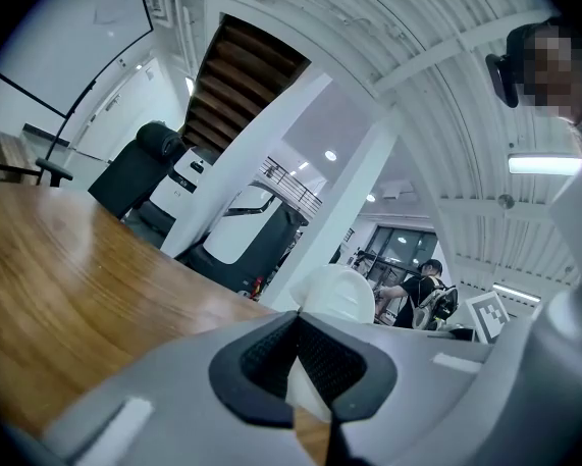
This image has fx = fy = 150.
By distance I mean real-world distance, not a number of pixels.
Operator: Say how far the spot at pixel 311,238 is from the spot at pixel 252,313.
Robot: about 2.4 ft
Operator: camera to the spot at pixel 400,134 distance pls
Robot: about 4.2 ft
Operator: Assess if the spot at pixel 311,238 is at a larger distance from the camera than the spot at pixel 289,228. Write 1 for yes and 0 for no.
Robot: 0
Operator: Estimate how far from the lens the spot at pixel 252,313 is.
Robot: about 1.4 ft
